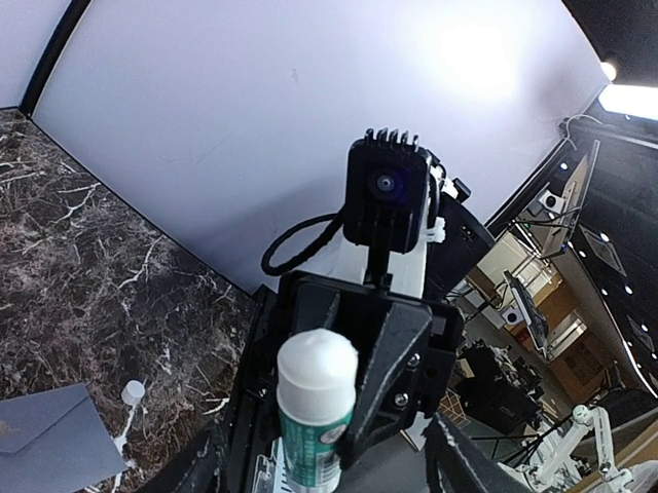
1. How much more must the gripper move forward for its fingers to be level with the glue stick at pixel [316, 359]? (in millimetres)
Along the tool axis, the glue stick at pixel [316, 359] sits beyond the tool tip by 5 mm.
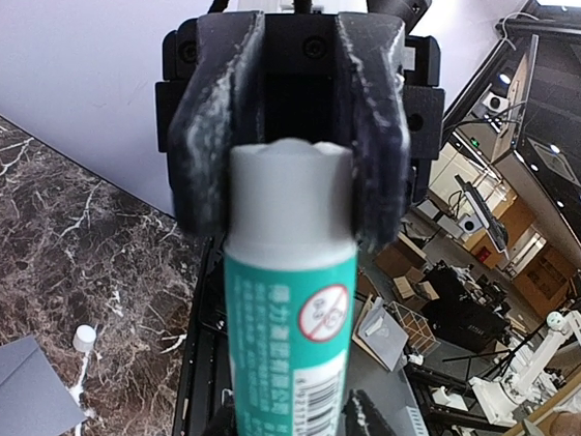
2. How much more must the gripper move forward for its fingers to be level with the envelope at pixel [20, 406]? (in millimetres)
Along the tool axis, the envelope at pixel [20, 406] sits beyond the tool tip by 78 mm.
